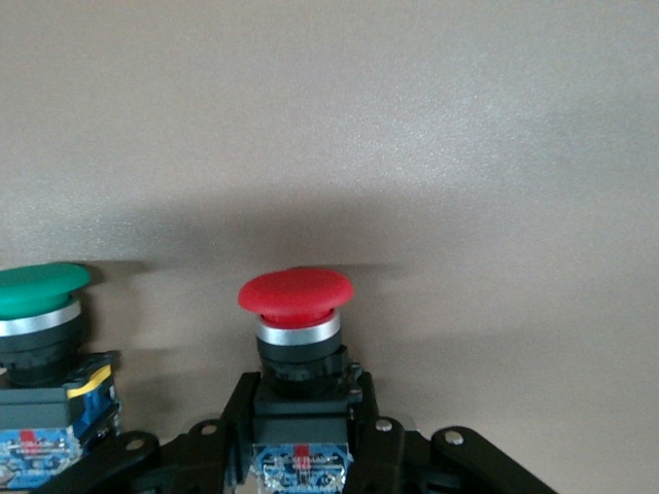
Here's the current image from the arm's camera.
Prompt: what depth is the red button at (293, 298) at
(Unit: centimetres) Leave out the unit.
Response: 13.0

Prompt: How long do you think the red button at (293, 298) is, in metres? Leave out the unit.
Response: 0.038

